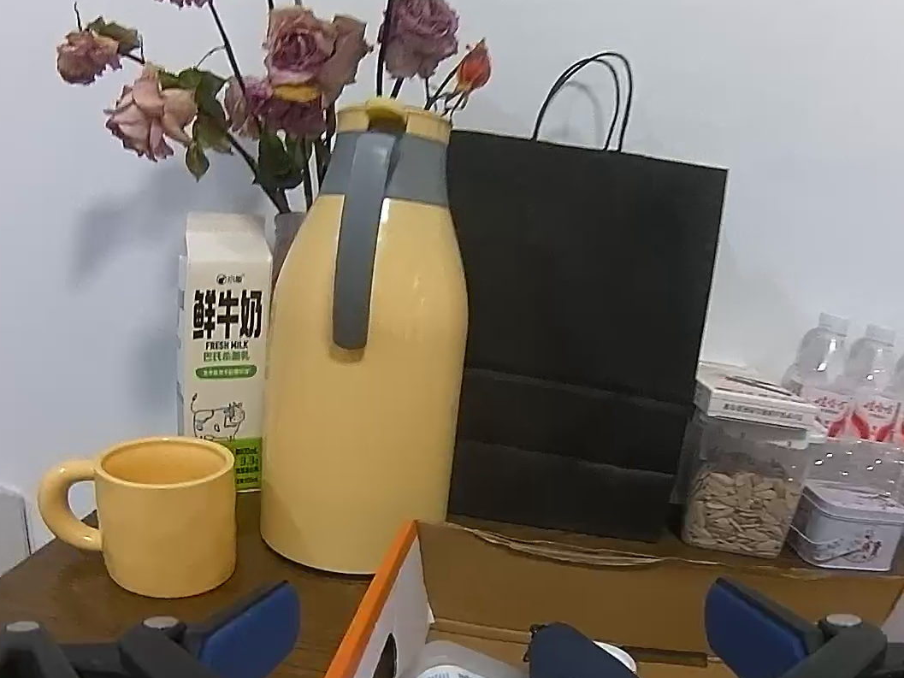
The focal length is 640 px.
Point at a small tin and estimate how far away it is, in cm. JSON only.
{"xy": [849, 534], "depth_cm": 52.6}
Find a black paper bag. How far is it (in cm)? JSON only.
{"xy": [576, 333], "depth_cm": 52.5}
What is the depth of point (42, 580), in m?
0.33
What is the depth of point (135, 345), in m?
0.66
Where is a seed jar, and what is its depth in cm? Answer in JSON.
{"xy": [741, 492], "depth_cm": 53.0}
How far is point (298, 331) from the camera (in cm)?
38.5
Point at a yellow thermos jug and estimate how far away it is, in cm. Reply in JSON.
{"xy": [367, 368], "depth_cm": 38.6}
